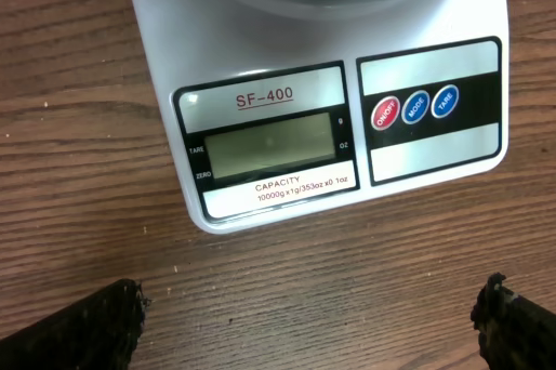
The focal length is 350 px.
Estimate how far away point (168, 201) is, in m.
0.158
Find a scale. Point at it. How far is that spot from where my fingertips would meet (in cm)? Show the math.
Where the fingertips would meet: pixel (311, 300), depth ≈ 9.5 cm
Scale: pixel (331, 79), depth ≈ 14.4 cm
Ahead = object depth − fingertip depth = 14.4 − 9.5 = 4.9 cm
Right of the fingertips ≈ 0.8 cm
Down from the fingertips ≈ -7.3 cm
Straight-line distance = √(ahead² + right² + down²) = √(4.9² + 0.8² + (-7.3)²) = 8.8 cm
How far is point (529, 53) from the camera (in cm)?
18.4
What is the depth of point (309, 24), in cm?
13.7
